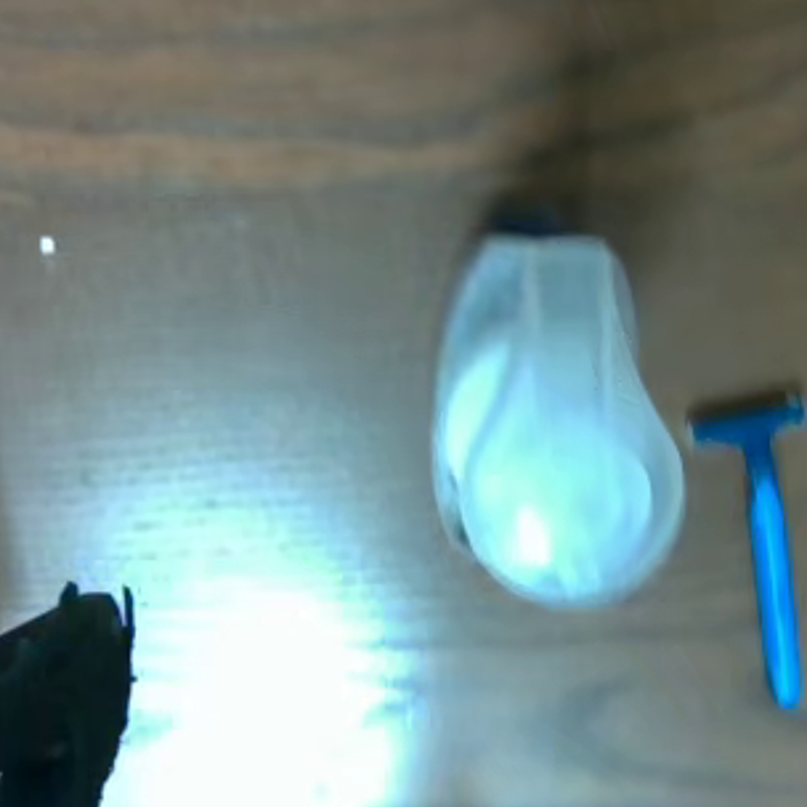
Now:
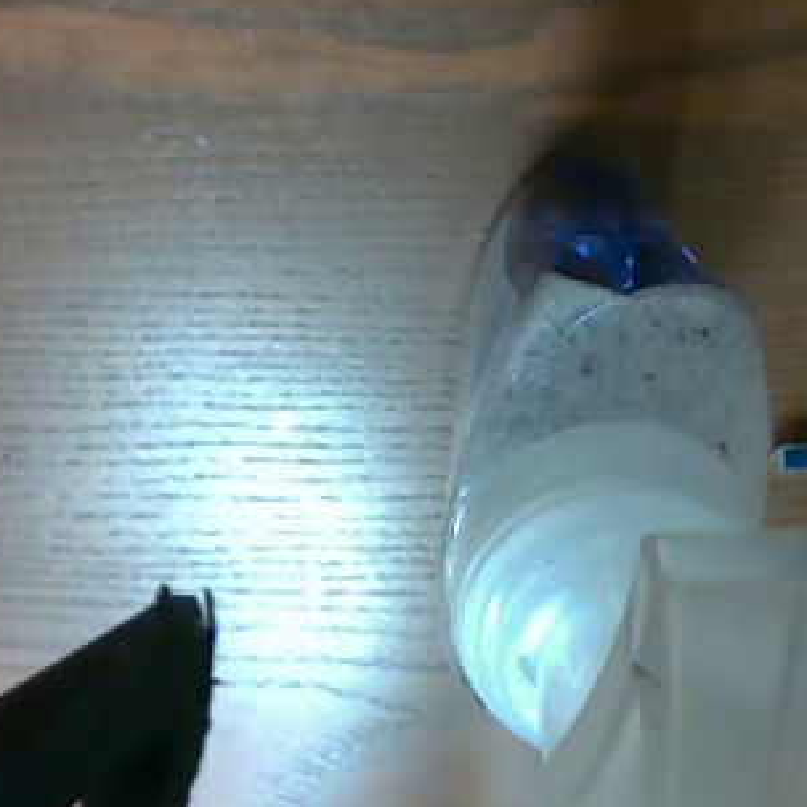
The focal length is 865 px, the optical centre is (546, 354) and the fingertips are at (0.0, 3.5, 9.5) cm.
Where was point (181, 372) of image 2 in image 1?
[222, 401]
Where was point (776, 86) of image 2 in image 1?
[653, 156]
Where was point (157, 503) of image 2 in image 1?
[201, 511]
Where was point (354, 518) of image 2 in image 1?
[362, 514]
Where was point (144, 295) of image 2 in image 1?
[194, 342]
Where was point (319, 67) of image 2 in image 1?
[324, 163]
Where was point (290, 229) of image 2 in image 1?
[304, 282]
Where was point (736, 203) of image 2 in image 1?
[633, 241]
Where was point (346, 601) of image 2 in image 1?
[357, 588]
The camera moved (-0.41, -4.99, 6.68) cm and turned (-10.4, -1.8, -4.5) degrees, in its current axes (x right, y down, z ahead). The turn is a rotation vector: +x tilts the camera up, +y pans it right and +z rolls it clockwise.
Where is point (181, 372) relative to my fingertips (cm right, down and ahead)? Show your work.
Match in image 1: (222, 401)
Lens distortion: small
Without the rotation = (222, 401) rotated by (10.4, 1.8, 4.5) degrees = (253, 219)
Shift in y = 219 − 372 = -153 px
Pixels from centre = 219 − 354 = -135 px
Depth = (focal length × move down − pixels from centre × move ahead) ÷ shift = (865 × (-4.99) − (-135) × 6.68) ÷ (-153) = (-4316.35 − (-901.8)) ÷ (-153) = -3414.55 ÷ (-153) = 22.3 cm
Right of the camera = (x − centre x) × depth ÷ focal length = (181 − 546) × 22.3 ÷ 865 = -9.4 cm
Down from the camera = (y − centre y) × depth ÷ focal length = (372 − 354) × 22.3 ÷ 865 = 0.5 cm
From the fingertips = (right, down, depth) − fingertips = (-9.4, 0.5, 22.3) − (0.0, 3.5, 9.5) = (-9.4, -3.0, 12.8) cm
Between the fingers? no
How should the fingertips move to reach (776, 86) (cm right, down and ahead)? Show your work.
Match in image 1: (653, 156)
Lens distortion: small
Without the rotation = (653, 156) rotated by (10.4, 1.8, 4.5) degrees = (711, -9)
Shift in y = -9 − 86 = -95 px
Pixels from centre = -9 − 354 = -363 px
Depth = (focal length × move down − pixels from centre × move ahead) ÷ shift = (865 × (-4.99) − (-363) × 6.68) ÷ (-95) = (-4316.35 − (-2424.84)) ÷ (-95) = -1891.51 ÷ (-95) = 19.9 cm
Right of the camera = (x − centre x) × depth ÷ focal length = (776 − 546) × 19.9 ÷ 865 = 5.3 cm
Down from the camera = (y − centre y) × depth ÷ focal length = (86 − 354) × 19.9 ÷ 865 = -6.2 cm
From the fingertips = (right, down, depth) − fingertips = (5.3, -6.2, 19.9) − (0.0, 3.5, 9.5) = (5.3, -9.7, 10.4) cm
Between the fingers? no
